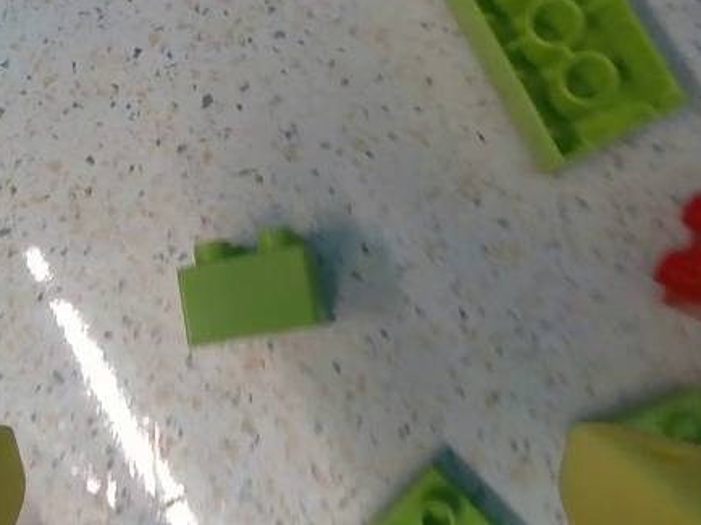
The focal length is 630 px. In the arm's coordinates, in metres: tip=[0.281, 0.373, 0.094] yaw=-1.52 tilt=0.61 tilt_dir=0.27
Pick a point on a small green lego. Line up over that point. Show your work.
Small green lego: at (254, 285)
Going straight down, the gripper lands at: (332, 388)
Gap right in the picture: about -0.016 m
Gap up in the picture: about 0.028 m
Picture right, in the arm's axes = (cos(yaw), sin(yaw)) = (cos(-1.52), sin(-1.52)) = (0.051, -0.999)
Picture up, in the arm's axes = (-sin(yaw), cos(yaw)) = (0.999, 0.051)
Move = gap right * picture right + gap up * picture up = -0.016 * (0.051, -0.999) + 0.028 * (0.999, 0.051) = (0.027, 0.017) m
New position = tip + move = (0.281, 0.373) + (0.027, 0.017) = (0.308, 0.390) m
Distance to move = sqrt(0.027^2 + 0.017^2) = 0.032 m
Lined up before the move (within 0.02 m)? 0.032 >= 0.02, so no
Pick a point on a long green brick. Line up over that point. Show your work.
Long green brick: at (556, 21)
Going straight down, the gripper lands at: (332, 388)
Gap right in the picture: about 0.059 m
Gap up in the picture: about 0.091 m
Picture right, in the arm's axes = (cos(yaw), sin(yaw)) = (cos(-1.52), sin(-1.52)) = (0.051, -0.999)
Picture up, in the arm's axes = (-sin(yaw), cos(yaw)) = (0.999, 0.051)
Move = gap right * picture right + gap up * picture up = 0.059 * (0.051, -0.999) + 0.091 * (0.999, 0.051) = (0.094, -0.054) m
New position = tip + move = (0.281, 0.373) + (0.094, -0.054) = (0.375, 0.319) m
Distance to move = sqrt(0.094^2 + (-0.054)^2) = 0.108 m
Lined up before the move (within 0.02 m)? 0.108 >= 0.02, so no
